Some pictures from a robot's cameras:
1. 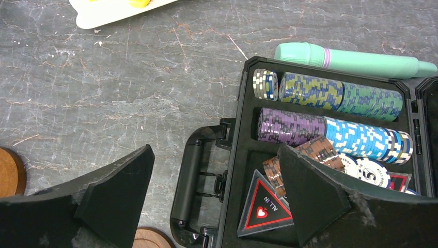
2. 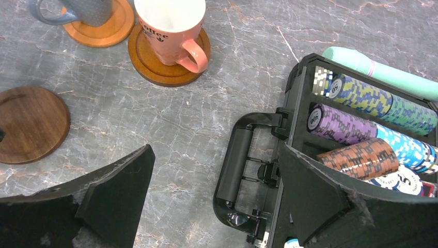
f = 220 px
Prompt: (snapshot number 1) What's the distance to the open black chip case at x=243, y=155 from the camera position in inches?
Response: approx. 9.7 inches

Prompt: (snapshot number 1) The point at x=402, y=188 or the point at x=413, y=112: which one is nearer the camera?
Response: the point at x=402, y=188

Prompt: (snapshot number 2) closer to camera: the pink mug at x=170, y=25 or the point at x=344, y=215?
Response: the point at x=344, y=215

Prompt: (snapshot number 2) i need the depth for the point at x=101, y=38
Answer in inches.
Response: approx. 11.4 inches

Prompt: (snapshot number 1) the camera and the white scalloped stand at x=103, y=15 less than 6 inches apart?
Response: no

